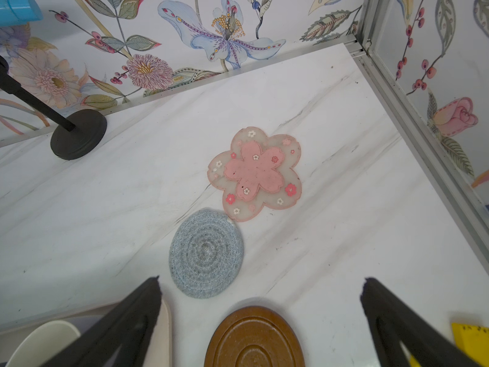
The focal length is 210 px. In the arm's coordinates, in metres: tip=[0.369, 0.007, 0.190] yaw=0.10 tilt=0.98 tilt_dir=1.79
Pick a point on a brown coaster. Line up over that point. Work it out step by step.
Brown coaster: at (254, 339)
Going straight down, the gripper lands at: (283, 294)
Offset right in the image ≈ -0.034 m
Offset up in the image ≈ -0.041 m
Image right, in the arm's axes = (cos(yaw), sin(yaw)) = (cos(0.10), sin(0.10)) = (0.995, 0.100)
Image up, in the arm's axes = (-sin(yaw), cos(yaw)) = (-0.100, 0.995)
Move = offset right * image right + offset up * image up = -0.034 * (0.995, 0.100) + (-0.041) * (-0.100, 0.995) = (-0.030, -0.044) m
Goal = tip + move = (0.369, 0.007) + (-0.030, -0.044) = (0.339, -0.037) m
Distance to move = sqrt((-0.030)^2 + (-0.044)^2) = 0.053 m
Already lined up (within 0.02 m)? 0.053 >= 0.02, so no
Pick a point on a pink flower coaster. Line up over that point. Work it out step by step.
Pink flower coaster: at (252, 171)
Going straight down, the gripper lands at: (283, 294)
Offset right in the image ≈ -0.038 m
Offset up in the image ≈ 0.159 m
Image right, in the arm's axes = (cos(yaw), sin(yaw)) = (cos(0.10), sin(0.10)) = (0.995, 0.100)
Image up, in the arm's axes = (-sin(yaw), cos(yaw)) = (-0.100, 0.995)
Move = offset right * image right + offset up * image up = -0.038 * (0.995, 0.100) + 0.159 * (-0.100, 0.995) = (-0.054, 0.154) m
Goal = tip + move = (0.369, 0.007) + (-0.054, 0.154) = (0.315, 0.161) m
Distance to move = sqrt((-0.054)^2 + 0.154^2) = 0.163 m
Already lined up (within 0.02 m)? 0.163 >= 0.02, so no
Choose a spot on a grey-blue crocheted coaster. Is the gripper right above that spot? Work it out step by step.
Grey-blue crocheted coaster: at (207, 243)
Going straight down, the gripper lands at: (283, 294)
Offset right in the image ≈ -0.102 m
Offset up in the image ≈ 0.058 m
Image right, in the arm's axes = (cos(yaw), sin(yaw)) = (cos(0.10), sin(0.10)) = (0.995, 0.100)
Image up, in the arm's axes = (-sin(yaw), cos(yaw)) = (-0.100, 0.995)
Move = offset right * image right + offset up * image up = -0.102 * (0.995, 0.100) + 0.058 * (-0.100, 0.995) = (-0.107, 0.048) m
Goal = tip + move = (0.369, 0.007) + (-0.107, 0.048) = (0.262, 0.055) m
Distance to move = sqrt((-0.107)^2 + 0.048^2) = 0.117 m
Lined up (within 0.02 m)? 0.117 >= 0.02, so no
